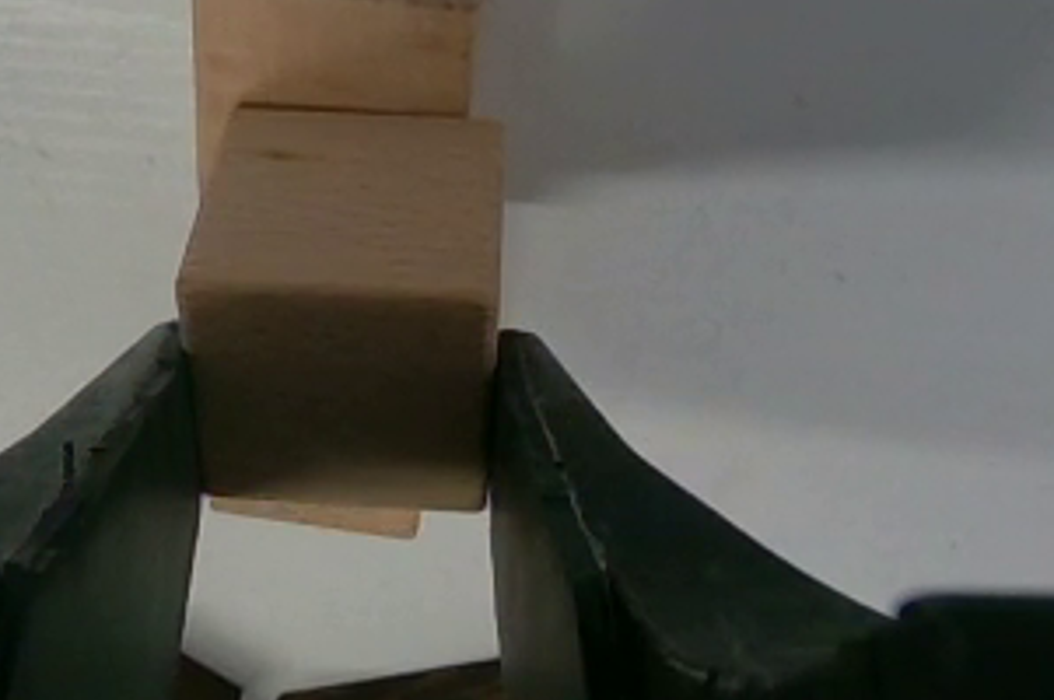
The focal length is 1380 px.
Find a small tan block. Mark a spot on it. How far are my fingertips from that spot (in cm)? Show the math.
Where the fingertips would meet: pixel (347, 363), depth ≈ 14.9 cm
Small tan block: pixel (341, 271), depth ≈ 12.6 cm
Ahead = object depth - fingertip depth = 12.6 - 14.9 = -2.3 cm
Right of the fingertips ≈ 0.0 cm
Down from the fingertips ≈ -1.1 cm
Total distance = √(ahead² + right² + down²) = √((-2.3)² + 0.0² + (-1.1)²) = 2.5 cm
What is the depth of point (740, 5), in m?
0.150
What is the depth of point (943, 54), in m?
0.151
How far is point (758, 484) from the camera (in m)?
0.200
